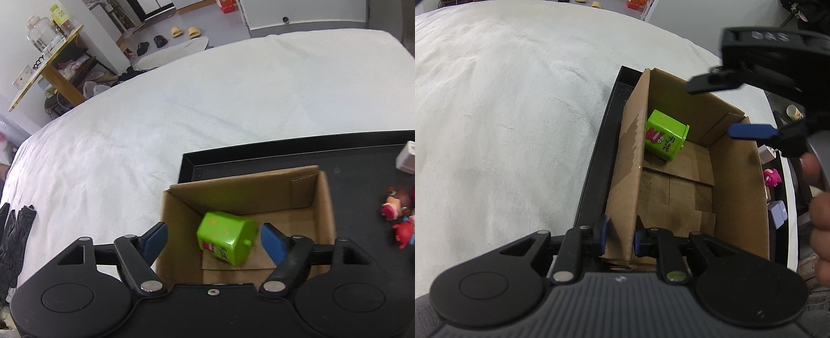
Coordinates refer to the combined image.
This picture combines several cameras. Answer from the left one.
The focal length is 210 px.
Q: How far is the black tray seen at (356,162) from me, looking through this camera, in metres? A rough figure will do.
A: 0.23 m
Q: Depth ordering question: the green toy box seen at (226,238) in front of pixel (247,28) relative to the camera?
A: Yes
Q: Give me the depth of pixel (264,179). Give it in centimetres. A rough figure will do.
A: 17 cm
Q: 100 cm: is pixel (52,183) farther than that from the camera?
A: No
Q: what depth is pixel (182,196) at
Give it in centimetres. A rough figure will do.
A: 20 cm
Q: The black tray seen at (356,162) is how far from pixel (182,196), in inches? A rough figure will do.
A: 9 in
